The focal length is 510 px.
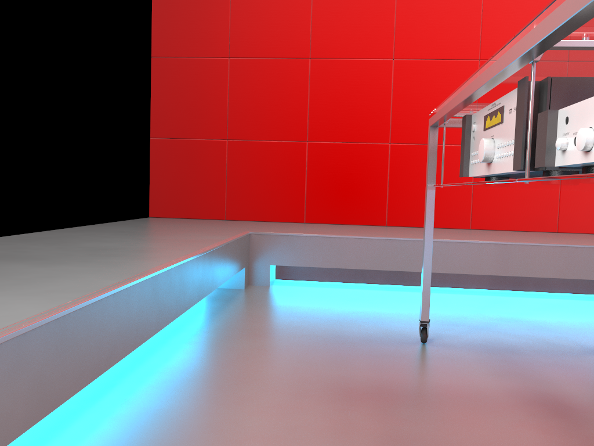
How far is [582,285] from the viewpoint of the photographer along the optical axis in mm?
2469

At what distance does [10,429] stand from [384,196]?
2.63 meters

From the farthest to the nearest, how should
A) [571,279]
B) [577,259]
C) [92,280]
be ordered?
[571,279] → [577,259] → [92,280]

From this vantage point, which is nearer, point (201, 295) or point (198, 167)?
point (201, 295)

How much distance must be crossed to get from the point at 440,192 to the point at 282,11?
145cm

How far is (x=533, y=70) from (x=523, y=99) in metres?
0.05

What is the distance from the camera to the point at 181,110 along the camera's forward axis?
3.21 meters

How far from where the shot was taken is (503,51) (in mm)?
823

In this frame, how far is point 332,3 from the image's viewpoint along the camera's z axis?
3.08 meters

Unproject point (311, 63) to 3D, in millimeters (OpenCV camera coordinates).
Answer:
(86, -965, 3117)

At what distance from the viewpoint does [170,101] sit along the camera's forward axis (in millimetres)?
3213

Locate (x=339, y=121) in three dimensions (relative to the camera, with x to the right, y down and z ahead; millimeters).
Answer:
(255, -618, 3122)

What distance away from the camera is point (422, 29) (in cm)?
304

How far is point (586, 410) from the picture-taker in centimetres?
111

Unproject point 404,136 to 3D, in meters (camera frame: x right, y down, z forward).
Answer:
(0.64, -0.52, 3.09)

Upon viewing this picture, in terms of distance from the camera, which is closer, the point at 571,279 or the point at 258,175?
the point at 571,279

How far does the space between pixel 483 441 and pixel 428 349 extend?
55 cm

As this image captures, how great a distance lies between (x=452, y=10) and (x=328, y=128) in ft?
3.26

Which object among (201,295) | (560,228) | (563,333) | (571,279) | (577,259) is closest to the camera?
(201,295)

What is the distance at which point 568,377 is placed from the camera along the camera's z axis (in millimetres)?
1307

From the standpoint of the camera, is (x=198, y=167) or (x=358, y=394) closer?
(x=358, y=394)

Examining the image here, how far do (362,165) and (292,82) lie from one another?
665 millimetres

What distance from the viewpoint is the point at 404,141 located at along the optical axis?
309cm
